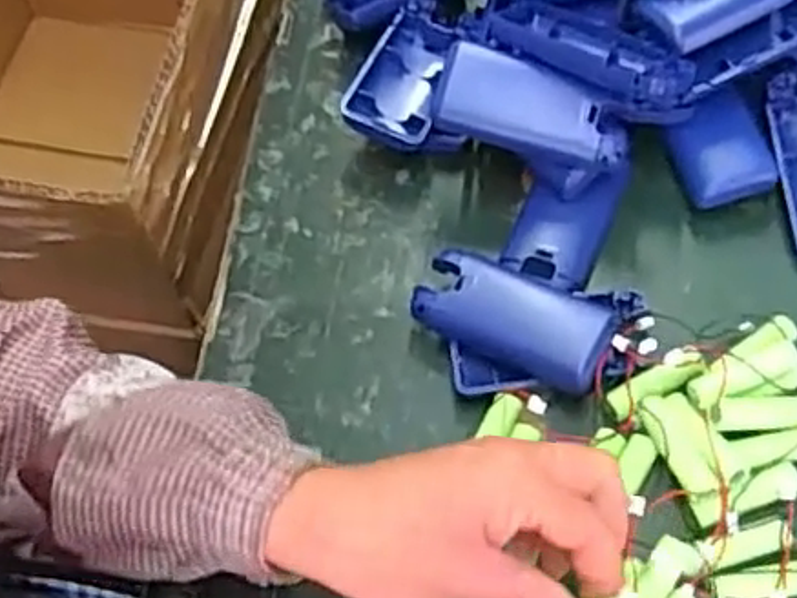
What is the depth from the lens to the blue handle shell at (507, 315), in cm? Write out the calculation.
Edges: (411, 296), (610, 355)
True size across the view: about 9.7 cm
Size in pixels = sqrt((610 - 411)^2 + (355 - 296)^2) = 208 px
Focal length: about 1040 px
Distance from the camera = focal length * true size / size in pixels = 1040 * 9.7 / 208 = 48.5 cm
